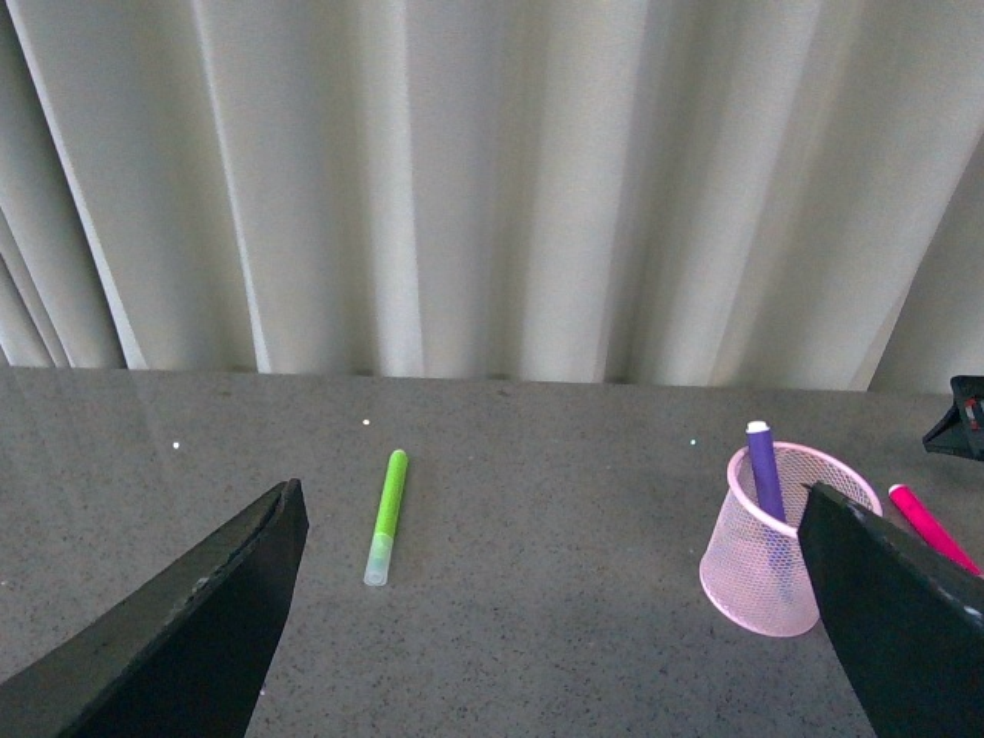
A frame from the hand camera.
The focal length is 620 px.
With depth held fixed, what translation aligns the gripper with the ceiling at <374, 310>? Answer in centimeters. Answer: not found
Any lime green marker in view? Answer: yes
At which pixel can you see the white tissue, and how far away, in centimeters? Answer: can't see any white tissue
